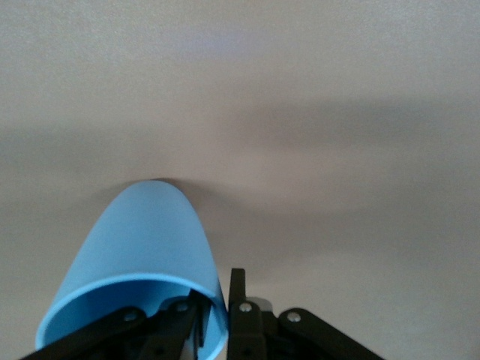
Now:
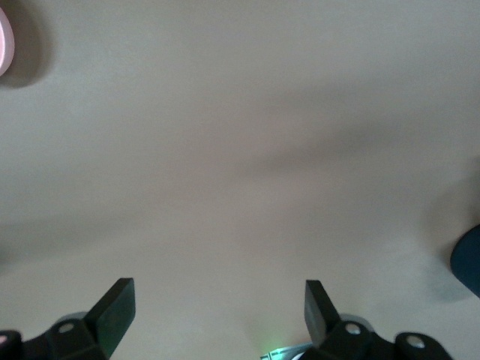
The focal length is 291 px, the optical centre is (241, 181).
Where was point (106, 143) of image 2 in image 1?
out of view
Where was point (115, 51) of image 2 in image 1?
out of view
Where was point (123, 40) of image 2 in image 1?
out of view
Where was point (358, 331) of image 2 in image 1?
on the gripper
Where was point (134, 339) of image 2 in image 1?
out of view
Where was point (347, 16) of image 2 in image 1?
out of view
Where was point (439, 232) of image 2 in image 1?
out of view
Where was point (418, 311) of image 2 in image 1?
out of view
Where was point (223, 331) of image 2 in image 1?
out of view
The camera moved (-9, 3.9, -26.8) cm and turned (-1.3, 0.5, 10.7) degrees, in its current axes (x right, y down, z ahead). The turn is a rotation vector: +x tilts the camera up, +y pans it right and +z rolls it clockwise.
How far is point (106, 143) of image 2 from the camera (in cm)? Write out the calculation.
Match in image 1: out of view, so can't triangulate
Depth ≈ 44.6 cm
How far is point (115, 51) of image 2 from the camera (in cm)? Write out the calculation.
Match in image 1: out of view, so can't triangulate
Depth ≈ 40.0 cm
